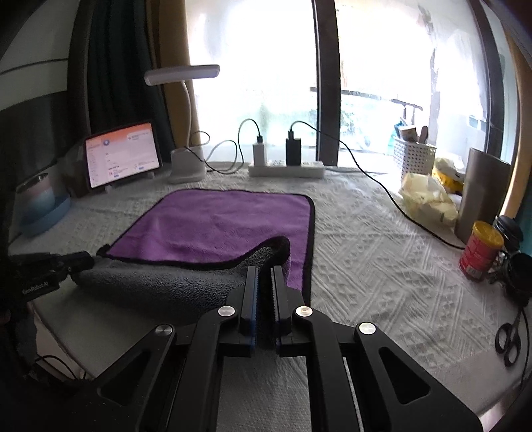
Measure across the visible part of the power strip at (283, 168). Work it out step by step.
Physical span ~ 19.2 cm
Edges: (247, 168), (325, 169)
Span in the image = sqrt((325 - 247)**2 + (169 - 168)**2) = 78 px
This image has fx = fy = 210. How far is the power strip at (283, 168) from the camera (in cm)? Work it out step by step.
Distance = focal length * physical span / span in the image = 210 * 19.2 / 78 = 51.7 cm
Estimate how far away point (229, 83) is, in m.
0.59
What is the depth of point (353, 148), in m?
0.63
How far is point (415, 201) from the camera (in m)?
0.27
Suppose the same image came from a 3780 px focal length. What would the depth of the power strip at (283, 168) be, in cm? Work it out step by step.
Distance = focal length * physical span / span in the image = 3780 * 19.2 / 78 = 930.5 cm
